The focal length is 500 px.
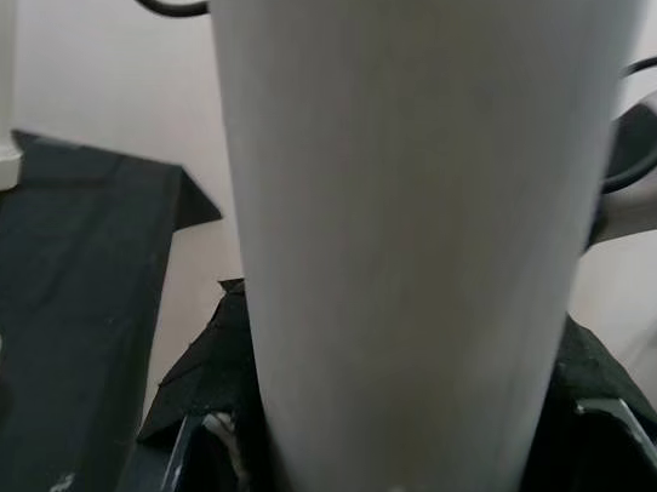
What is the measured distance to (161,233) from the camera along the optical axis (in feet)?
1.75

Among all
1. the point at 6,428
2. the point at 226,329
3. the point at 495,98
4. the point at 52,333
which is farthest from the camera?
the point at 52,333

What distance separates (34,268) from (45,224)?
9.1cm

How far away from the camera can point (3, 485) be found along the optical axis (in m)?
0.23

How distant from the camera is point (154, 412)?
0.06m

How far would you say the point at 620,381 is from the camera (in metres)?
0.06

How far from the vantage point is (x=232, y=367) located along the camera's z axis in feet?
0.21

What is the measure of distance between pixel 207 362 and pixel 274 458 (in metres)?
0.01

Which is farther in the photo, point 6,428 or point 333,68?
point 6,428

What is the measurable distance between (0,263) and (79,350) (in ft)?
0.42

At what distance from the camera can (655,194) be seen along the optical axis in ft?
0.73

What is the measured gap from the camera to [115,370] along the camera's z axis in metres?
0.32

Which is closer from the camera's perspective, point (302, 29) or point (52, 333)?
point (302, 29)

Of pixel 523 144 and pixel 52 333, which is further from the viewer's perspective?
pixel 52 333

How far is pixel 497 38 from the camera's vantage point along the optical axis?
46 millimetres

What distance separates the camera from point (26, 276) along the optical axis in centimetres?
38.6

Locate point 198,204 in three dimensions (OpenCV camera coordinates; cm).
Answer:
(-19.6, -6.3, 74.2)

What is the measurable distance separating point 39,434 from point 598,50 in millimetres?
300

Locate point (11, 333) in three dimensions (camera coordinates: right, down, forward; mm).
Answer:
(-205, 57, 323)

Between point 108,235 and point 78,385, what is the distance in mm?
225

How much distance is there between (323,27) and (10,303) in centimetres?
38.0

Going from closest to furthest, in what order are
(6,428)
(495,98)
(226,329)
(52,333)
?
1. (495,98)
2. (226,329)
3. (6,428)
4. (52,333)

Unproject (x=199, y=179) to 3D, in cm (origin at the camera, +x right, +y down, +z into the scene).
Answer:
(-19.5, -10.0, 74.5)
